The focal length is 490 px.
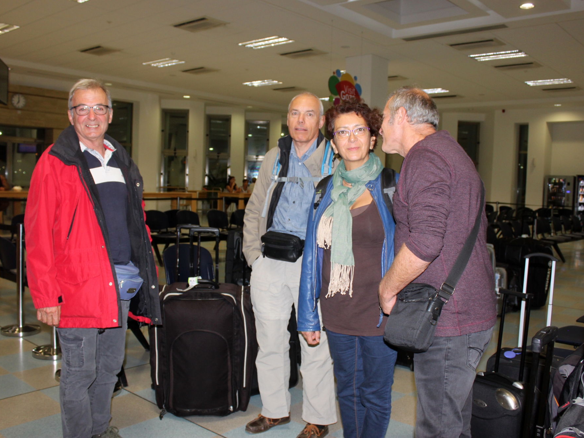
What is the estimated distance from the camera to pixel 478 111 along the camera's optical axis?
56.8ft

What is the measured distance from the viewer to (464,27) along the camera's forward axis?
7.91 meters

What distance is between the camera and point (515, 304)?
509cm

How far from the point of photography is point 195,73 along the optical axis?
41.1ft

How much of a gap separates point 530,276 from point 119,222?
476 cm

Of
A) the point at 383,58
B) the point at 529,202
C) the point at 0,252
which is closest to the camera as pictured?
the point at 0,252

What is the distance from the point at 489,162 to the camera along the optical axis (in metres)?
17.6

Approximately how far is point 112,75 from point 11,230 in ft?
32.3

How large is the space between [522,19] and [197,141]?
12.0 meters

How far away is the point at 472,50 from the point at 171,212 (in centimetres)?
633

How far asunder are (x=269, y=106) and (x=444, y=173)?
55.2 feet

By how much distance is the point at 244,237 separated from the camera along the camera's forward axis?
2.63m

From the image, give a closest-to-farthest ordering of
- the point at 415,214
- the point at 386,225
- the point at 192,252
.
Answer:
the point at 415,214, the point at 386,225, the point at 192,252

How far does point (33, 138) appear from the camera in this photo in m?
14.1

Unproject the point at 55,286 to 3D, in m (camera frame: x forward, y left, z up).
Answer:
(1.95, 0.94, -0.27)

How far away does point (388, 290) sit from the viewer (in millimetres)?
1599

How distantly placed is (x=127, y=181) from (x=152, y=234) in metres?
4.58

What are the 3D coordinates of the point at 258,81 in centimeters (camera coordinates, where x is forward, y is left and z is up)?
(1365, 94, 379)

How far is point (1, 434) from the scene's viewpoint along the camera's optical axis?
93.9 inches

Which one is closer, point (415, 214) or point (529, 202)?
point (415, 214)

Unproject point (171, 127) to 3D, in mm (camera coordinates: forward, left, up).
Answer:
(17517, 4289, 3260)

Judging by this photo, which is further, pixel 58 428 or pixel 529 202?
pixel 529 202

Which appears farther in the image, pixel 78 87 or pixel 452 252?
pixel 78 87
